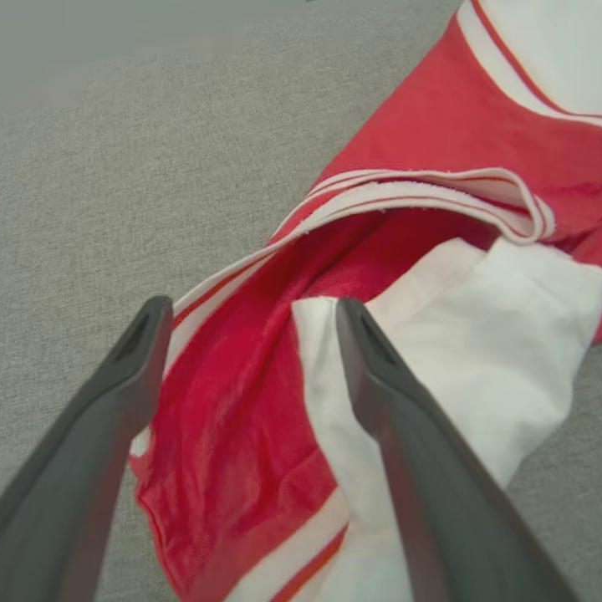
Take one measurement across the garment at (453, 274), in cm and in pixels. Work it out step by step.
True size ~ 12.7 cm
Opposite edges: (342, 151), (569, 402)
Apparent size = sqrt((569 - 342)**2 + (402 - 151)**2) = 338 px
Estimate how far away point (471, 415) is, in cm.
11.5
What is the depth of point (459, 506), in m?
0.06
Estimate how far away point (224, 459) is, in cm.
13.4
